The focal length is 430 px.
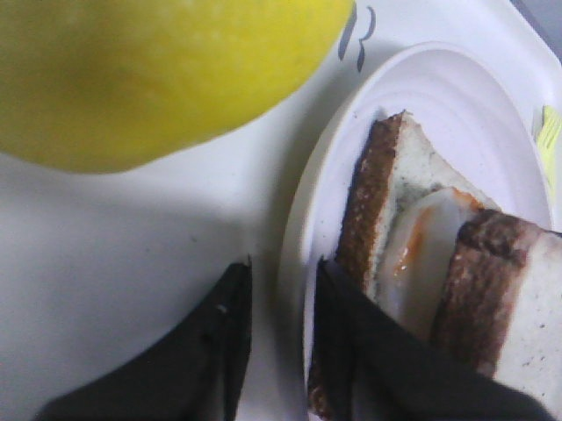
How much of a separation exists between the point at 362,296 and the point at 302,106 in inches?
3.26

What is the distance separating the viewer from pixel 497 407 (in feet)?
0.188

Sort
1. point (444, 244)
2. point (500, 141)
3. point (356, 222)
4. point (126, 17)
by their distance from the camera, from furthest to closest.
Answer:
point (500, 141), point (356, 222), point (444, 244), point (126, 17)

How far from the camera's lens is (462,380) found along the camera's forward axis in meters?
0.064

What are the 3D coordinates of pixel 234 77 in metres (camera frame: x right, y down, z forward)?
(-0.008, -0.019, 0.073)

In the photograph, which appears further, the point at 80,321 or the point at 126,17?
the point at 80,321

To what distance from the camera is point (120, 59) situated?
0.064 m

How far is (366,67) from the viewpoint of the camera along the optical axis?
185 mm

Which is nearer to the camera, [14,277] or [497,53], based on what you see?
[14,277]

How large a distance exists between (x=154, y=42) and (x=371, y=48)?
5.60 inches

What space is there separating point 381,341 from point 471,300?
5.8cm

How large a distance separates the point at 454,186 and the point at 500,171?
5.9 cm

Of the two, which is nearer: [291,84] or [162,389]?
[162,389]

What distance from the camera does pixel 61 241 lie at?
0.331 feet

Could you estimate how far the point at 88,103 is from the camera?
0.225 ft

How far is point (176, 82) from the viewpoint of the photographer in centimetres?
6.9

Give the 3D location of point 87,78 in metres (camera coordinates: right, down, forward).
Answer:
(-0.029, -0.017, 0.066)

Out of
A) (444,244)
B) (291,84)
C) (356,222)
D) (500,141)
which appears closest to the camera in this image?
(291,84)

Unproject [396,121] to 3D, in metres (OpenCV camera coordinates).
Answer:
(0.042, -0.025, 0.157)

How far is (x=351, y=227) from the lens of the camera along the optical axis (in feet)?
0.510

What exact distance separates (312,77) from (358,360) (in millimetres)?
112

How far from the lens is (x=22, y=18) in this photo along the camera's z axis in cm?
6.1
